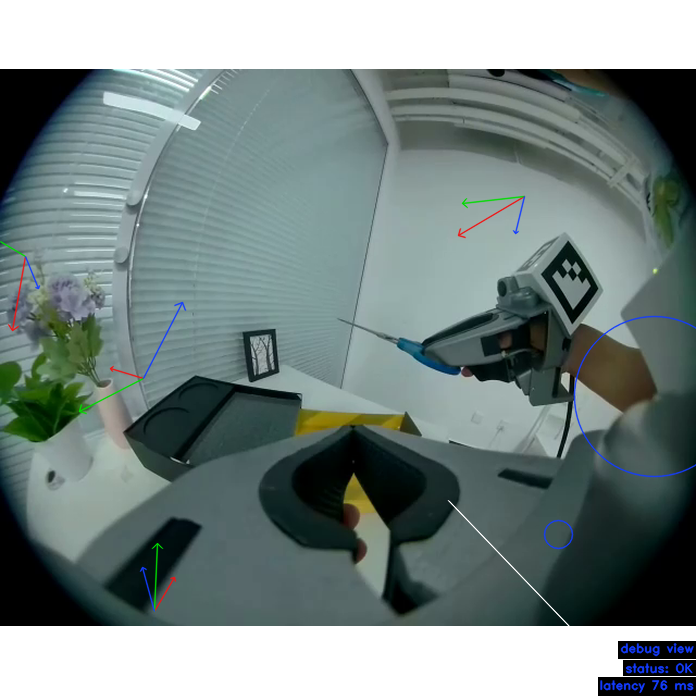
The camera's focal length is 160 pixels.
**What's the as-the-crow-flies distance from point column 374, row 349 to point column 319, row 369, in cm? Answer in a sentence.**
I get 41.3 centimetres.

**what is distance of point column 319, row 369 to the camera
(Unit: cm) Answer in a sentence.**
The depth is 92.9 centimetres.

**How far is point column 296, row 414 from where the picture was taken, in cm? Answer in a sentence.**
It's 28.9 centimetres away.

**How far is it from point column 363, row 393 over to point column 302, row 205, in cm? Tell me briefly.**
117.1 centimetres

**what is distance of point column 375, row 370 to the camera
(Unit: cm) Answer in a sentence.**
The depth is 114.1 centimetres.

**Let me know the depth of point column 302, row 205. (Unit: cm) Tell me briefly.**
About 48.5 centimetres from the camera.

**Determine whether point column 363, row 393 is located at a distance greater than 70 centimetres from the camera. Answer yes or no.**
Yes.

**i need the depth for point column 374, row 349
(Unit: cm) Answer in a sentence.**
It's roughly 111.9 centimetres from the lens.

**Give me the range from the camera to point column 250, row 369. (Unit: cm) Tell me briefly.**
45.6 centimetres from the camera.

